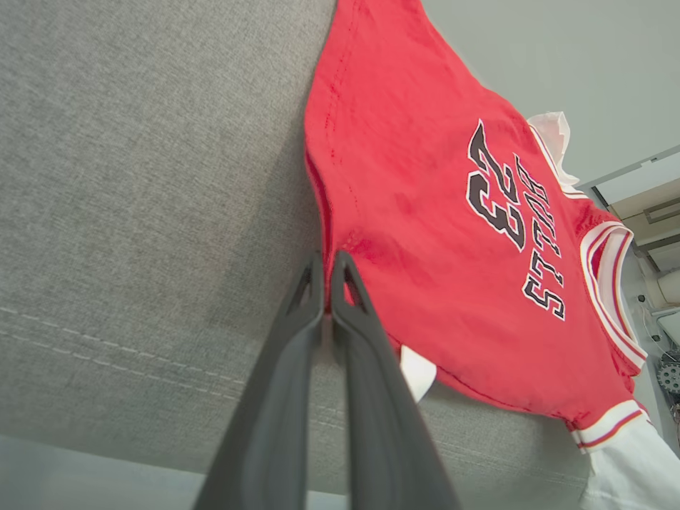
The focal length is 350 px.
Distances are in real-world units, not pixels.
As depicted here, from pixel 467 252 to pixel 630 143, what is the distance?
90.0 cm

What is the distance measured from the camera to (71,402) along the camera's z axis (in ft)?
0.37

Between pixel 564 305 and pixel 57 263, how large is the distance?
1.162 feet

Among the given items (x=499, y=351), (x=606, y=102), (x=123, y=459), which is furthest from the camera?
(x=606, y=102)

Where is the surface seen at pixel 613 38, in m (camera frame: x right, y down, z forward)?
(0.519, -0.411, 0.659)

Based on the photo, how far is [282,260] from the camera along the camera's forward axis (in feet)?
0.50

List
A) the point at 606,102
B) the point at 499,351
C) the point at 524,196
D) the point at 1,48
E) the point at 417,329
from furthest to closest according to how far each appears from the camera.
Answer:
the point at 606,102 > the point at 524,196 > the point at 499,351 > the point at 417,329 > the point at 1,48

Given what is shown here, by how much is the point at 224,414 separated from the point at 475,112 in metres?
0.29

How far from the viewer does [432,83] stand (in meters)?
0.26

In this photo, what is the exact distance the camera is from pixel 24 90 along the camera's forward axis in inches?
3.96

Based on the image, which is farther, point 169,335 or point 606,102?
point 606,102

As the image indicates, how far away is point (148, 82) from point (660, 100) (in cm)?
100.6

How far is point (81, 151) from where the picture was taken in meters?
0.11

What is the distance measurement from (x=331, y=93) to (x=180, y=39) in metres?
0.08

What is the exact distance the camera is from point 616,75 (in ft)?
2.34

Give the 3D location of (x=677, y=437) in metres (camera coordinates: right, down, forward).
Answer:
(2.152, 1.167, 2.277)

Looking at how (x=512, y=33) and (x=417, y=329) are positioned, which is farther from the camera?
(x=512, y=33)

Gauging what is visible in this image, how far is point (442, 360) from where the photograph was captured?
18.1cm

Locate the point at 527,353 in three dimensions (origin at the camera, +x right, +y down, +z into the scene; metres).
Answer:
(0.126, 0.066, 0.244)

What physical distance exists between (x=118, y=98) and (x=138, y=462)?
13.5cm

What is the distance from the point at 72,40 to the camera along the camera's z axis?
110mm

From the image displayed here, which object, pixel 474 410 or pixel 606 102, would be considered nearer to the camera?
pixel 474 410

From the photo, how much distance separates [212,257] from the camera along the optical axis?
134 mm
